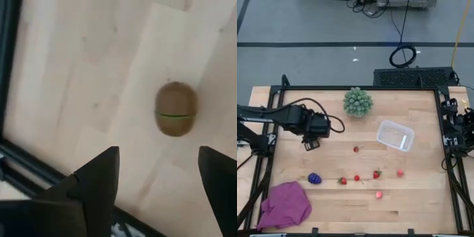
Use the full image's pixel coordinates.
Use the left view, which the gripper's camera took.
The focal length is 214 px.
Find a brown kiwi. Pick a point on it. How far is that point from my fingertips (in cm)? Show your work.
Where the fingertips would meet: at (160, 158), depth ≈ 11.0 cm
Brown kiwi: at (177, 109), depth ≈ 24.0 cm
Ahead = object depth − fingertip depth = 24.0 − 11.0 = 13.0 cm
Right of the fingertips ≈ 3.1 cm
Down from the fingertips ≈ -3.2 cm
Distance = √(ahead² + right² + down²) = √(13.0² + 3.1² + (-3.2)²) = 13.7 cm
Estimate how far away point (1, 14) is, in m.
0.33
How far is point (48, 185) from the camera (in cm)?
38.2
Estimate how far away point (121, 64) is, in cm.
30.0
